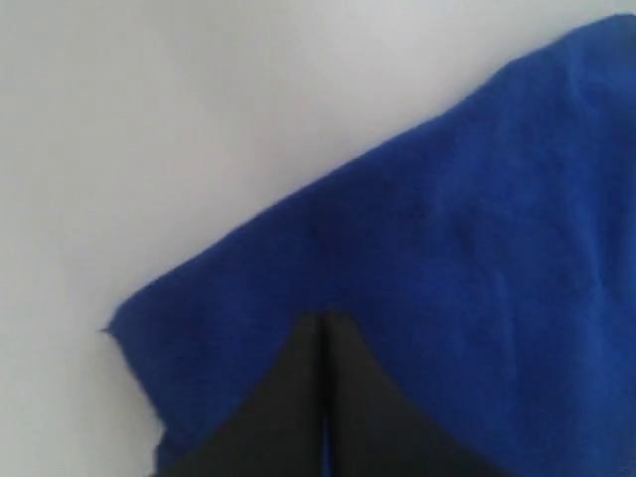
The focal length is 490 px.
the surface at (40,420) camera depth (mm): 175
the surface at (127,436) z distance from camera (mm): 181
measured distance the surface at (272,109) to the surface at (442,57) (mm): 102
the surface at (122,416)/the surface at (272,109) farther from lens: surface at (272,109)
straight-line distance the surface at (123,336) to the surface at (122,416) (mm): 31
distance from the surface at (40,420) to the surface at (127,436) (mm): 31
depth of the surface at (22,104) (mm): 206
